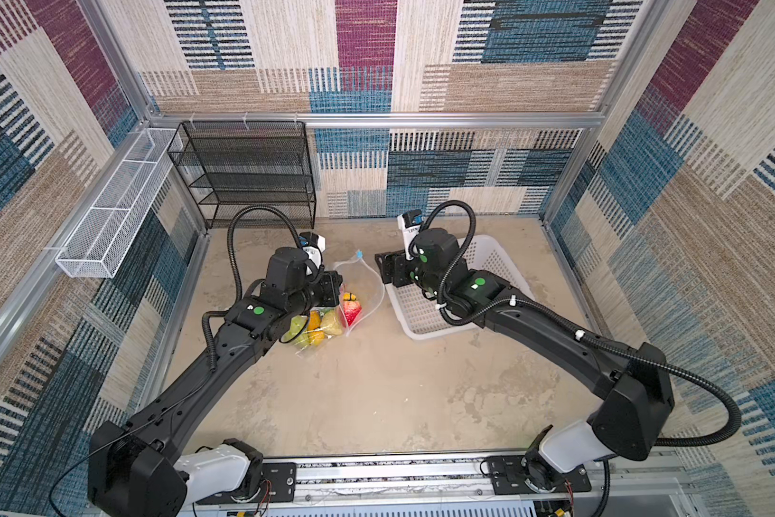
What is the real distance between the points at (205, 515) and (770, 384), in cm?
103.6
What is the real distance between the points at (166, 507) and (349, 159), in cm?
90.8
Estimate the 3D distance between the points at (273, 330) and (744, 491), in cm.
88.0
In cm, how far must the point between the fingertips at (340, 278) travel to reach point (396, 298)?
19.9
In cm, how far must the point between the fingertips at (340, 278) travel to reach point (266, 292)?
22.7
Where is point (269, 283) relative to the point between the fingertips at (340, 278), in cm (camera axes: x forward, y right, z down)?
-20.4, -10.3, -0.6
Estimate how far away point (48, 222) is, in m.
0.658
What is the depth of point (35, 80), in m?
0.630
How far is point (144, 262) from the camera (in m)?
0.944
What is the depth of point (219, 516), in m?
0.719
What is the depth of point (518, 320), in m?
0.516
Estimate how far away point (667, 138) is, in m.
0.772
